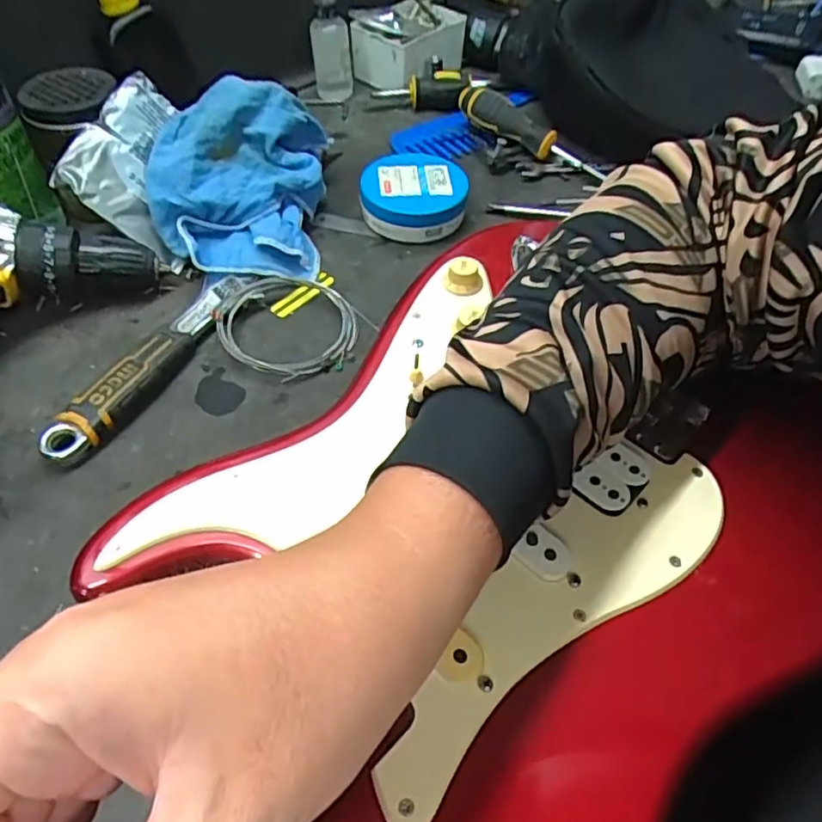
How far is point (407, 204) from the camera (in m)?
0.493
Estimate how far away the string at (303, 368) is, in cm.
43.1
